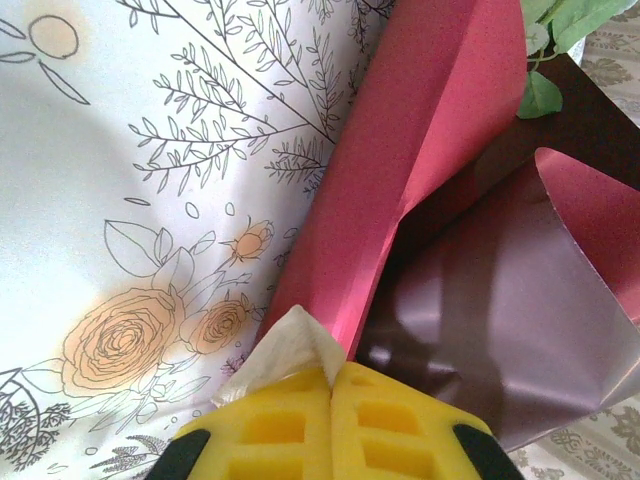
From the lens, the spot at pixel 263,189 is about 5.7 inches away.
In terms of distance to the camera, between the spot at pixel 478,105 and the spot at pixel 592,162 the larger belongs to the spot at pixel 592,162.
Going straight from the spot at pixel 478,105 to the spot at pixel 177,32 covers 3.3 inches.
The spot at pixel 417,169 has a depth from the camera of 4.4 inches.
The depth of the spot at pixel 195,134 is 4.4 inches.
